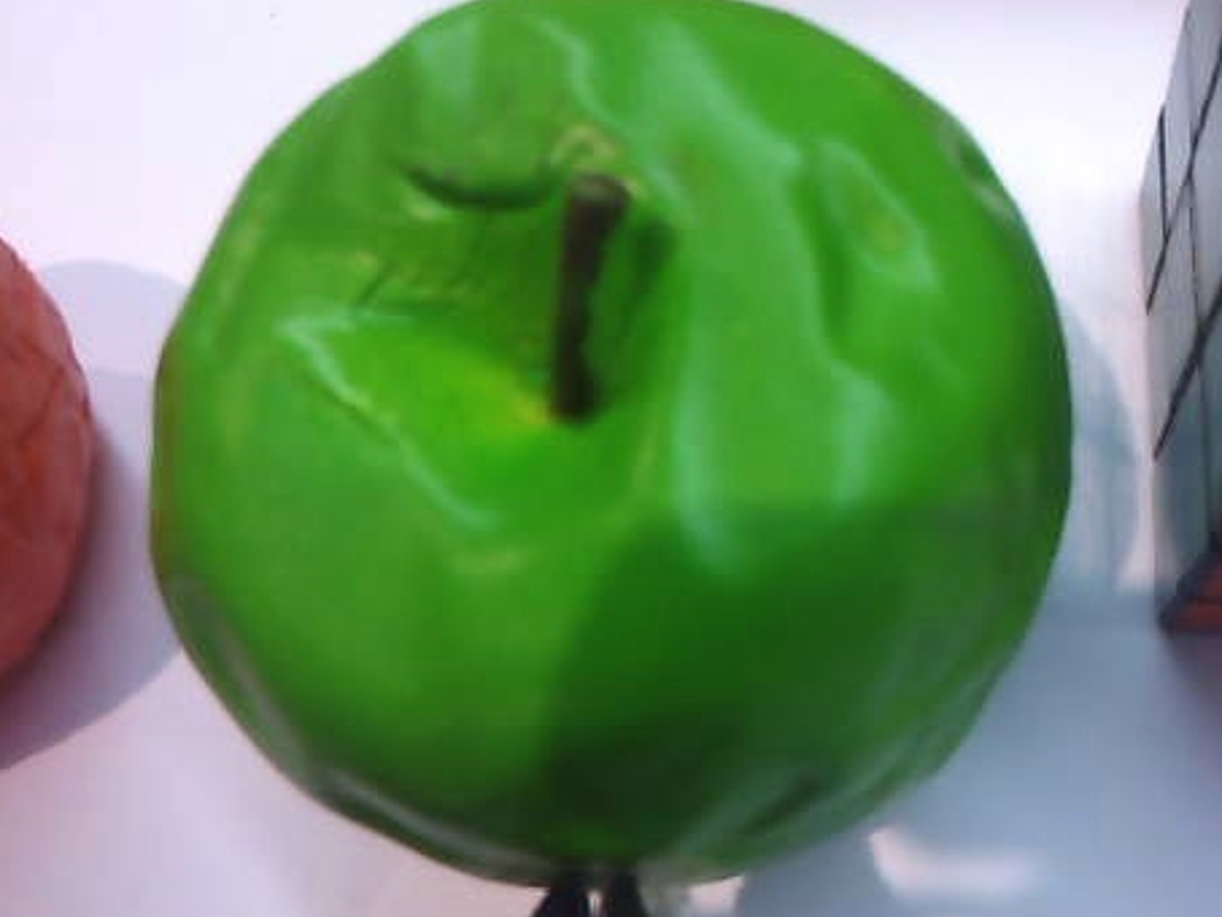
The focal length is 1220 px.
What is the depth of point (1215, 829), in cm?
13.1
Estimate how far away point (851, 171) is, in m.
0.089
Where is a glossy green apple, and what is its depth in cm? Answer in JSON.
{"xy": [667, 618], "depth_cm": 8.0}
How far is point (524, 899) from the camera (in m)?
0.143
